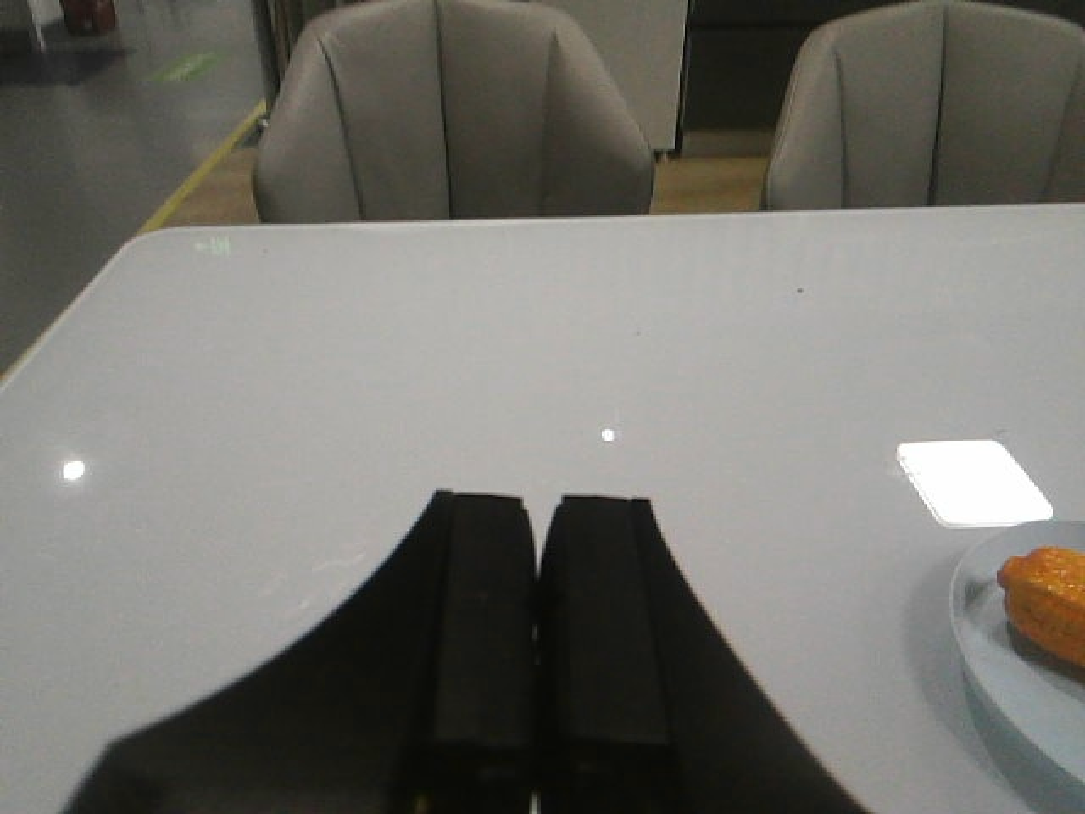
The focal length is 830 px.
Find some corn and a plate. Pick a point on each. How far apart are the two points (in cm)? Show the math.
Corn: at (1041, 584), depth ≈ 38.4 cm
Plate: at (1038, 691), depth ≈ 37.9 cm
Gap in the image plane ≈ 4.7 cm
Depth gap = 38.4 − 37.9 = 0.5 cm
Distance = √(gap in the image plane² + depth gap²) = √(4.7² + 0.5²) = 4.7 cm
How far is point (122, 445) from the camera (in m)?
0.542
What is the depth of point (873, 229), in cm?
86.1
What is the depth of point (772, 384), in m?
0.607
